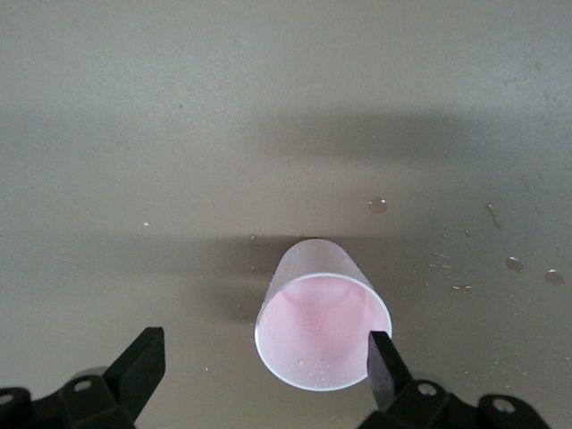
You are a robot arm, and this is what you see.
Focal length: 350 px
Quick sanity check: is the pink cup closer than 240 mm to the end effector tips? True or false?
True
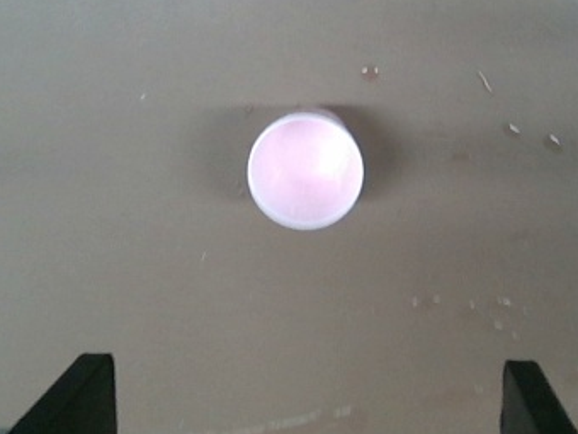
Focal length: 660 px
Quick sanity check: is the pink cup closer than 200 mm to the end effector tips? True or false?
False
